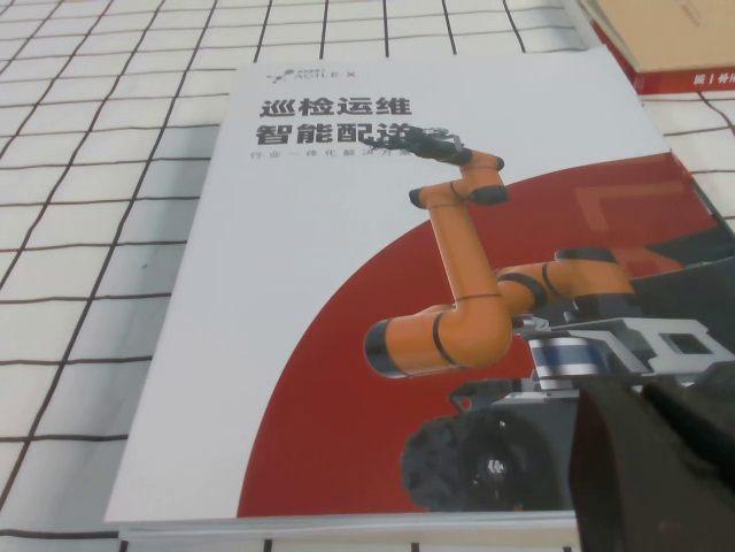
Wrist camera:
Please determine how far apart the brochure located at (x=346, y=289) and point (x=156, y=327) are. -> About 10 cm
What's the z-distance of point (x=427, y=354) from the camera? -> About 23 cm
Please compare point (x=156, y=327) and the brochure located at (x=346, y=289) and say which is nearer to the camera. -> The brochure located at (x=346, y=289)
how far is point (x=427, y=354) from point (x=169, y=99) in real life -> About 31 cm
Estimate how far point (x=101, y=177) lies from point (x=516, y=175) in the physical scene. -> About 24 cm
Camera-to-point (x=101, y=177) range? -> About 40 cm
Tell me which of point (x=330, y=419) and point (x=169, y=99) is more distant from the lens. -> Point (x=169, y=99)
